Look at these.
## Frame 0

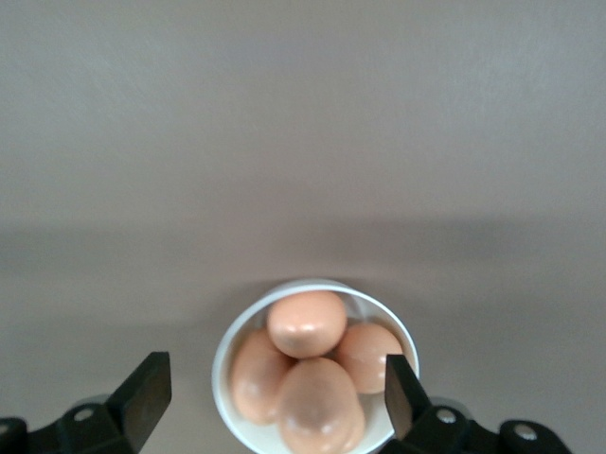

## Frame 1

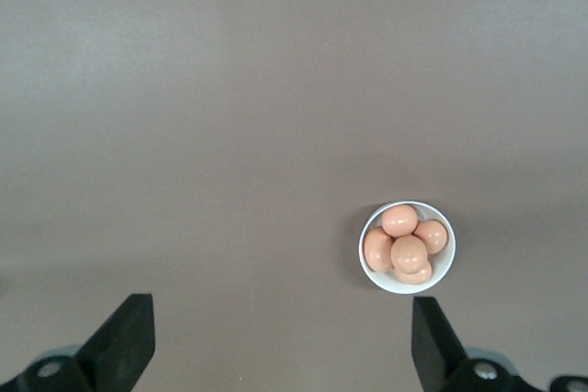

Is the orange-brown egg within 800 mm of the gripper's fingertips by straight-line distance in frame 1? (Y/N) Y.
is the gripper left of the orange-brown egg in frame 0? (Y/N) Y.
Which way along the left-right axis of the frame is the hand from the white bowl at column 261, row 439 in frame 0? right
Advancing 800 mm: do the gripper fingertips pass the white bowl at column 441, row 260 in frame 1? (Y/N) Y.
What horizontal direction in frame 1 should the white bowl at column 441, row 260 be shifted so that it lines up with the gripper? left
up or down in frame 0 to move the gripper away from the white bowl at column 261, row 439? up
